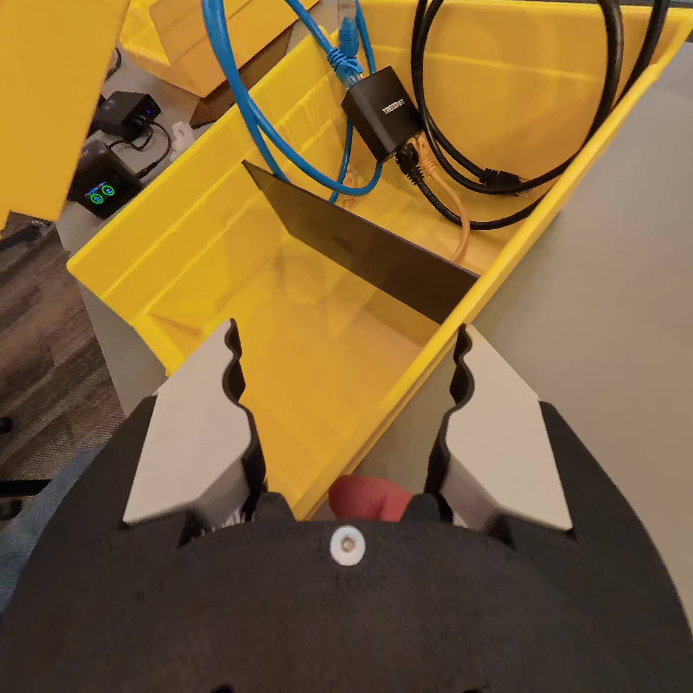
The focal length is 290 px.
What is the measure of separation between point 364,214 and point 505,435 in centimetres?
23.8

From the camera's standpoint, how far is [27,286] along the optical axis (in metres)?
1.658

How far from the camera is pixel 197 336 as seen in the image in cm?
24.9

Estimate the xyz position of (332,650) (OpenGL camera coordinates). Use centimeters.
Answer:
(-0.2, -4.1, -3.9)

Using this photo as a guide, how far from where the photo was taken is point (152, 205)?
193 mm

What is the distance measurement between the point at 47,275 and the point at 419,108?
2277 millimetres

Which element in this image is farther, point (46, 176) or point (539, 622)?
point (46, 176)

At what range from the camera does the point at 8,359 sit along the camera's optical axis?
146.5cm

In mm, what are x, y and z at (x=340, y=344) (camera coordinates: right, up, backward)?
(-5, 2, -223)

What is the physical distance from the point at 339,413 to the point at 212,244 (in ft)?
0.540

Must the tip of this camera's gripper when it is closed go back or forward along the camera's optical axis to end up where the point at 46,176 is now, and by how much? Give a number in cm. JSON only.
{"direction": "forward", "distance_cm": 2.6}

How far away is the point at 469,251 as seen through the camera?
224mm

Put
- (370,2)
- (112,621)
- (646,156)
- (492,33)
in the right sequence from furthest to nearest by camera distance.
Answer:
(646,156) > (370,2) > (492,33) > (112,621)

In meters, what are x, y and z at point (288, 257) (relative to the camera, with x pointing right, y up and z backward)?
(-0.053, 0.081, -0.266)

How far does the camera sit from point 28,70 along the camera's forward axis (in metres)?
0.153

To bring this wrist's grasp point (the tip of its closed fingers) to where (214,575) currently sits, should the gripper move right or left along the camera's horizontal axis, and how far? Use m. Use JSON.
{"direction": "left", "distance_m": 0.021}

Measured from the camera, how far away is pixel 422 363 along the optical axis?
11.5cm

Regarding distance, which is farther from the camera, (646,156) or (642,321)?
(646,156)

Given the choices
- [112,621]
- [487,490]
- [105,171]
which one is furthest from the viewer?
[105,171]

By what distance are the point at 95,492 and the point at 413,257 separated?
0.158 meters

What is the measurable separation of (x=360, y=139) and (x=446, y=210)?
0.353 ft

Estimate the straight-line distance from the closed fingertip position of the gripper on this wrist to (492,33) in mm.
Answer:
194

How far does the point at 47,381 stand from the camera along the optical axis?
133.4 centimetres

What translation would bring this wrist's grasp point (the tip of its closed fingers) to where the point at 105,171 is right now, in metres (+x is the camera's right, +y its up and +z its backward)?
(-0.305, 0.206, -0.215)

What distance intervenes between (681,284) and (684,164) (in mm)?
103

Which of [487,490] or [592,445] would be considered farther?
[592,445]

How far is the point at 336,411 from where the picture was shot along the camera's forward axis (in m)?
0.205
